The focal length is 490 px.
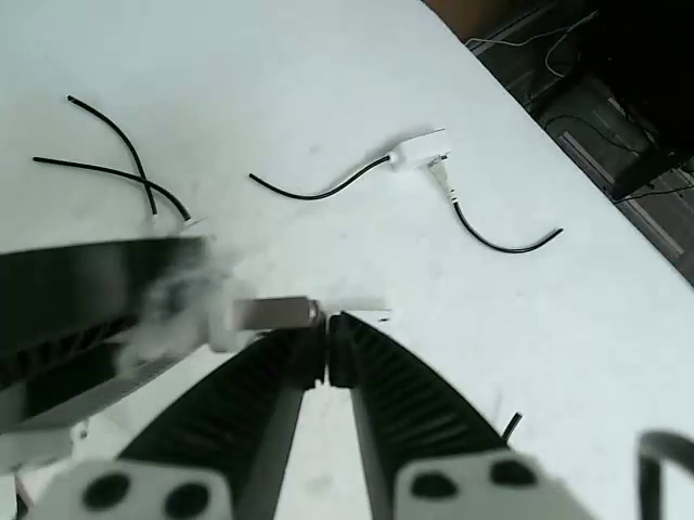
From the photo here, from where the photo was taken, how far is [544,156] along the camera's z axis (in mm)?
486

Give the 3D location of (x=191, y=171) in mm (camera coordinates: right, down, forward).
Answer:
(-124, -67, 409)

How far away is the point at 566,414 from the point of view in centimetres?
39.5

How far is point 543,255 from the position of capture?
1.460ft

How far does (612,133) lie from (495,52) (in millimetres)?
446

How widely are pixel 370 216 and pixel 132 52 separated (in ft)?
0.842

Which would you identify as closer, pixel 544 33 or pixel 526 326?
pixel 526 326

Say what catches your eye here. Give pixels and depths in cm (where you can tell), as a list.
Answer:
- black lead (312, 197): 41.4 cm
- short grey metal stub (277, 314)
- loose white plug (416, 150): 42.9 cm

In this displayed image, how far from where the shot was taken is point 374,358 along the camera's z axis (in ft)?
0.361

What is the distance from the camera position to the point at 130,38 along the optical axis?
0.445 m

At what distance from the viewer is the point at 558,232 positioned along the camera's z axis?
0.452 m

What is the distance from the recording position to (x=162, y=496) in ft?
0.238

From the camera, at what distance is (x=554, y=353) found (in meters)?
0.412

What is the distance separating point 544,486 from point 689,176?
73.29 inches

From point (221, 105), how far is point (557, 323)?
348 mm

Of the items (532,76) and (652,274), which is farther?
(532,76)

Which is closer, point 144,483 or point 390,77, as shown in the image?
point 144,483

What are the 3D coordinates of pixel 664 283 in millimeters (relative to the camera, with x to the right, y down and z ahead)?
(299, 28, 458)
